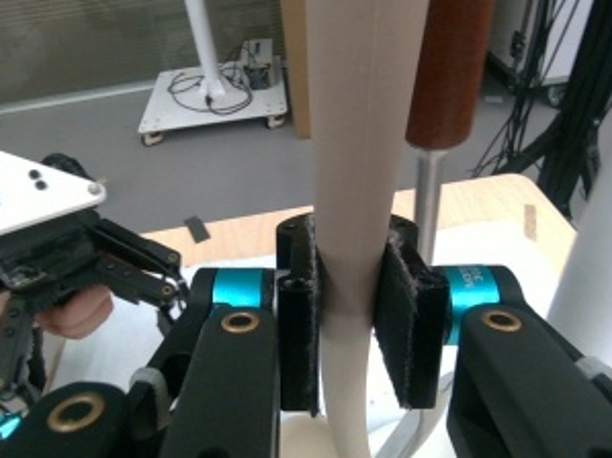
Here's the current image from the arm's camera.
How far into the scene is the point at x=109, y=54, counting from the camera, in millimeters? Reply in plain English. The point at x=109, y=54 sits 2368 mm from the camera.
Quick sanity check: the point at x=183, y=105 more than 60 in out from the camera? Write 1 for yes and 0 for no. 1
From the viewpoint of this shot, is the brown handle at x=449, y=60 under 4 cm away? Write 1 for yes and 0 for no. 0
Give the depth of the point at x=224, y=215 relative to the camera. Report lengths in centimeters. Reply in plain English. The point at x=224, y=215 lies at roughly 158.8 cm from the camera.
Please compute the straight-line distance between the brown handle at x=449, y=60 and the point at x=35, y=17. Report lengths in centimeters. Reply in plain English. A straight line from the brown handle at x=449, y=60 to the point at x=35, y=17 would be 273.7 cm long.
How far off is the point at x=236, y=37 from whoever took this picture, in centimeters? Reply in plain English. The z-distance from the camera to the point at x=236, y=37 is 233.4 cm.
